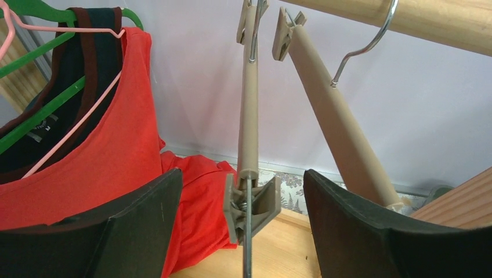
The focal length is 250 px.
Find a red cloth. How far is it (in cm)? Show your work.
Location: (200, 234)
Edge pixels: (199, 155), (199, 262)
Span in pixels = 262 − 155 = 107 px
True span ≈ 24.3 cm
Depth = focal length × true span / span in pixels = 250 × 24.3 / 107 = 56.8 cm
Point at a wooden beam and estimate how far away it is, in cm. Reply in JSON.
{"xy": [451, 22], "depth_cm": 13.6}
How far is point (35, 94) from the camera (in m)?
0.305
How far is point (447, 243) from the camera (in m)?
0.045
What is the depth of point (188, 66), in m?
0.498
